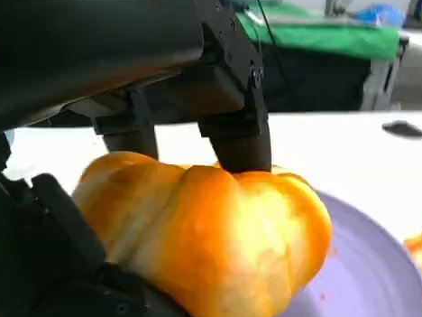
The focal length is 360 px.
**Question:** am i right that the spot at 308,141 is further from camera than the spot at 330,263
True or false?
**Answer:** true

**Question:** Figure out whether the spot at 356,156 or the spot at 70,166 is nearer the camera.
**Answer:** It's the spot at 70,166.

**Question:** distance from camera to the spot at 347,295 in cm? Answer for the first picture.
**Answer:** That's 22.1 cm.

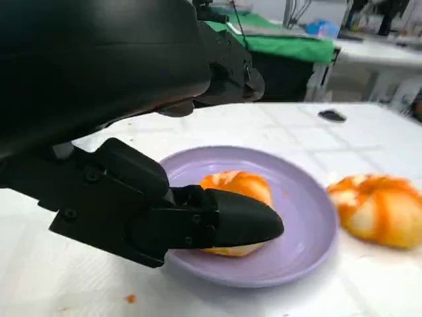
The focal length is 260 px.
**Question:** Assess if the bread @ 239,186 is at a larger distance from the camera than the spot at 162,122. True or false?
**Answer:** false

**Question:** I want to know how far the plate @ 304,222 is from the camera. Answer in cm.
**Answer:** Approximately 27.3 cm.

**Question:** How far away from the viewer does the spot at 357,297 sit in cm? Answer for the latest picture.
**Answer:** Roughly 21.3 cm.

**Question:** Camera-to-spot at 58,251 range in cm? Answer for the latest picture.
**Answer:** Close to 22.3 cm.

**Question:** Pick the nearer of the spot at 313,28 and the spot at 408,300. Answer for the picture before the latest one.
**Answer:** That would be the spot at 408,300.

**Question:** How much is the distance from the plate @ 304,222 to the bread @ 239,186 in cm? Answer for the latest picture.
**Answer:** Looks like 8.0 cm.

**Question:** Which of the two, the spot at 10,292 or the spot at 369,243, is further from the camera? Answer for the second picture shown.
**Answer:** The more distant is the spot at 369,243.

